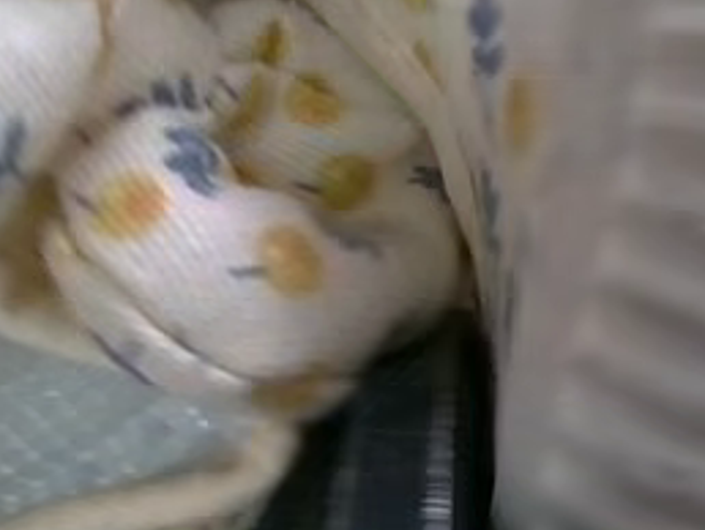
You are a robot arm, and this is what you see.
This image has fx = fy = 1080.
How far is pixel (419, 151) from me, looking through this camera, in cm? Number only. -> 8.3
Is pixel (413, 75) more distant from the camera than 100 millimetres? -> no
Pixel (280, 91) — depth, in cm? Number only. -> 8.3
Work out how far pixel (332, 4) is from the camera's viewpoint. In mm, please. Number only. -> 87
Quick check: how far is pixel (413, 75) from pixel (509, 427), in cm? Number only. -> 2.9
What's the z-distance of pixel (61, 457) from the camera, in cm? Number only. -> 9.7
